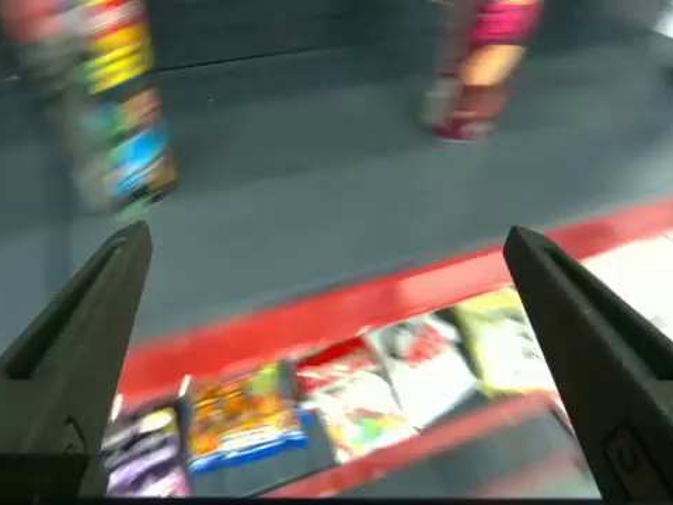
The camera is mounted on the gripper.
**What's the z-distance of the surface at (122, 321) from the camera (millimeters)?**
100 millimeters.

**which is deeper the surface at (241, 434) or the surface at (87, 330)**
The surface at (241, 434).

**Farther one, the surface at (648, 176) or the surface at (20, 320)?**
The surface at (648, 176).

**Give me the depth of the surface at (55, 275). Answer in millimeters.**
320 millimeters.

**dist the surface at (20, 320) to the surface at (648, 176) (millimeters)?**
549 millimeters.

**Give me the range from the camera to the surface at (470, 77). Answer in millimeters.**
449 millimeters.

